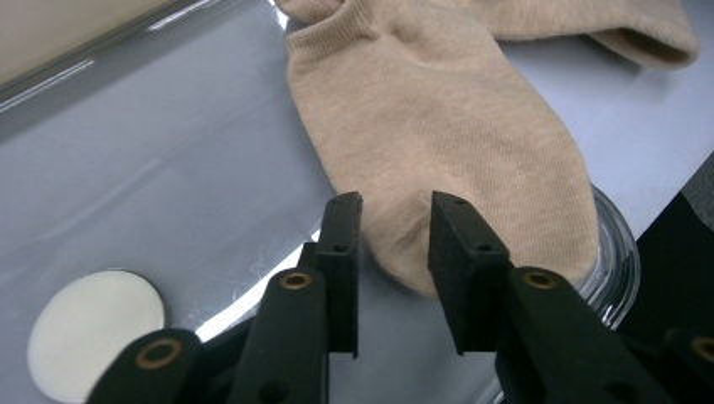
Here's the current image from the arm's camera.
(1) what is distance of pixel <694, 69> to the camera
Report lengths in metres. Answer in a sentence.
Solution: The distance from the camera to pixel <694, 69> is 0.160 m.
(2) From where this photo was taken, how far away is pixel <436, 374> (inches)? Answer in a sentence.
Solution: The camera is separated from pixel <436, 374> by 4.3 in.
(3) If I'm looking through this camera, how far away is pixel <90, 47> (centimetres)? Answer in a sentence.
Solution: Pixel <90, 47> has a depth from the camera of 14.3 cm.
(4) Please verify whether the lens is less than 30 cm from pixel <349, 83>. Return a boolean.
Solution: true
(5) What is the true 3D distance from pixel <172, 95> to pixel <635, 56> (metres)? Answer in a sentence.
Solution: The real-world distance between pixel <172, 95> and pixel <635, 56> is approximately 0.190 m.
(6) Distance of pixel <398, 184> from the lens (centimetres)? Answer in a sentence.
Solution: The distance from the camera to pixel <398, 184> is 10.9 cm.
